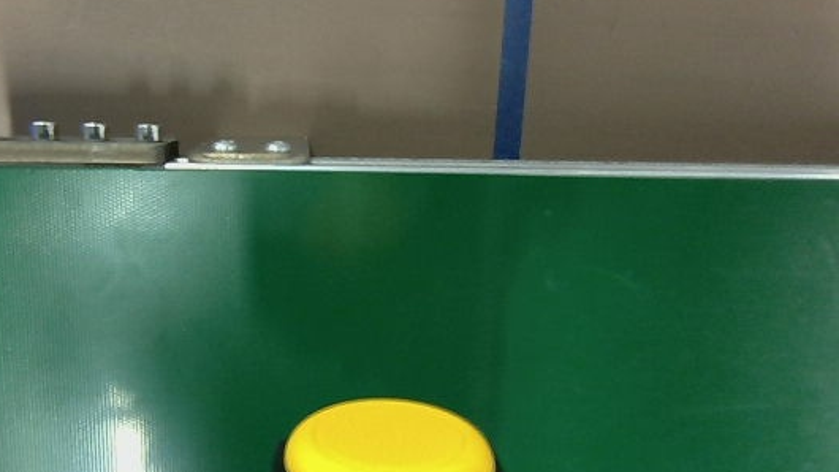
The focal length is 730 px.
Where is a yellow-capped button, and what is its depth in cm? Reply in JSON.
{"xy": [393, 458], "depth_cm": 13.4}
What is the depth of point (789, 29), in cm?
26.7
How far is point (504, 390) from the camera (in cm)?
21.6
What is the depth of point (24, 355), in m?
0.21
